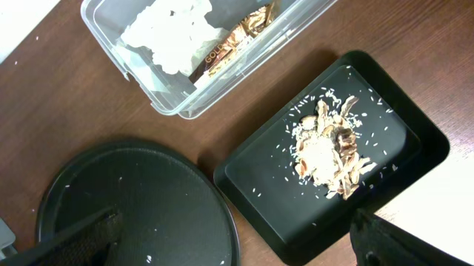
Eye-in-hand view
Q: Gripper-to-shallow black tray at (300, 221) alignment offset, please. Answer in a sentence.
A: Relative to where the gripper currently aims, the shallow black tray at (300, 221) lies 99 mm to the right and 206 mm down.
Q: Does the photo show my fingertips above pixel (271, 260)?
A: Yes.
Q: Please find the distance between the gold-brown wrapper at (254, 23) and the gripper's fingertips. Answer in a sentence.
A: From the end effector fingertips to the gold-brown wrapper at (254, 23) it is 308 mm.
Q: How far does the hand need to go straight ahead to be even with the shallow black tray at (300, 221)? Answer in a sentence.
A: Only counting the approach direction, the shallow black tray at (300, 221) is forward of the fingertip plane by 207 mm.
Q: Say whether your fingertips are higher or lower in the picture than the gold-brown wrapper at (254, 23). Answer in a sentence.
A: In the picture, the fingertips appear lower than the gold-brown wrapper at (254, 23).
